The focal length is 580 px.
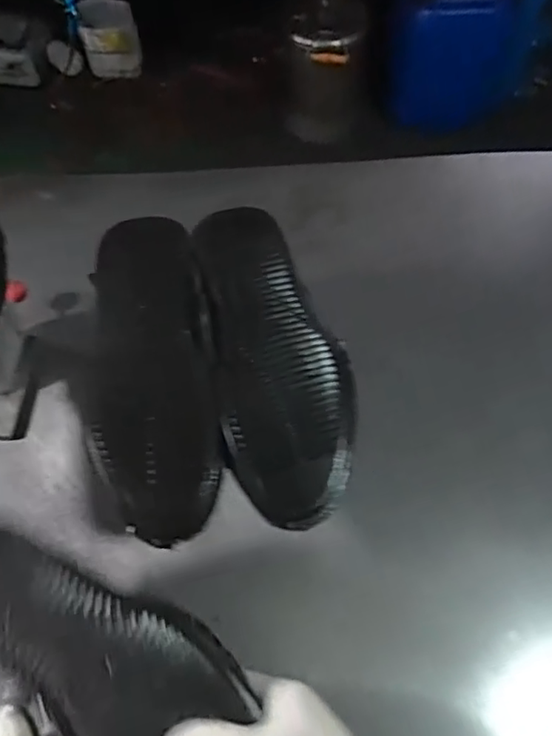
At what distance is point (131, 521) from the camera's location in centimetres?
44.3

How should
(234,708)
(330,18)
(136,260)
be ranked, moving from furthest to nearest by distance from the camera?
(330,18), (136,260), (234,708)

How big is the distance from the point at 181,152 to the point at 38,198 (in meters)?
1.30

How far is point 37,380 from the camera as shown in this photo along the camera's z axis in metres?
0.68

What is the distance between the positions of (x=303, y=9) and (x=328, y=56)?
17.1 cm

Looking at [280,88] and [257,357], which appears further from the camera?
[280,88]

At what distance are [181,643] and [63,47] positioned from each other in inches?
79.91

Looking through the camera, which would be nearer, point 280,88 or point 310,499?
point 310,499

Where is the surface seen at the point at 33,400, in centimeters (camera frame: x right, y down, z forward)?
(-27.8, 3.8, 66.9)

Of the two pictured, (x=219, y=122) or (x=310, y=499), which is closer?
(x=310, y=499)

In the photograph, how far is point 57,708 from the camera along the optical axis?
375 mm

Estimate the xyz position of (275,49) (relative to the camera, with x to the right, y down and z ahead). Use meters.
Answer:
(-0.001, -0.939, 1.721)

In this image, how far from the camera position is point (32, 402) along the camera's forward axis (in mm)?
668

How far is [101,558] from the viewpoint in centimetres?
59.0

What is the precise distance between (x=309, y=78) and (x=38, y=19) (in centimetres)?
100.5

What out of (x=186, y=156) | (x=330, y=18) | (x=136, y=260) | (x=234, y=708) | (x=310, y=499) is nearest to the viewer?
(x=234, y=708)

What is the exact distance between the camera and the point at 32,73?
1925mm

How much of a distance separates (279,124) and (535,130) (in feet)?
3.01

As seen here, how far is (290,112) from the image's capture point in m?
1.81

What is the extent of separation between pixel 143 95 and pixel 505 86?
3.888 ft

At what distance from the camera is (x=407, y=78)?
1.84 meters

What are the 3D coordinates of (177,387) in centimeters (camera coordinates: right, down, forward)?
(-7.9, 1.6, 46.8)

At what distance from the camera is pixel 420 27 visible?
5.488 feet
